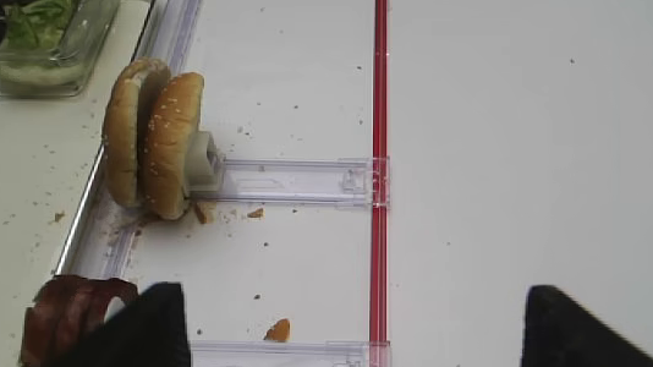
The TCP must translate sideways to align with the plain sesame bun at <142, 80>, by 12.2 centimeters to the left.
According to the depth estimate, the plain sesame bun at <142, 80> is 34.5 centimeters from the camera.
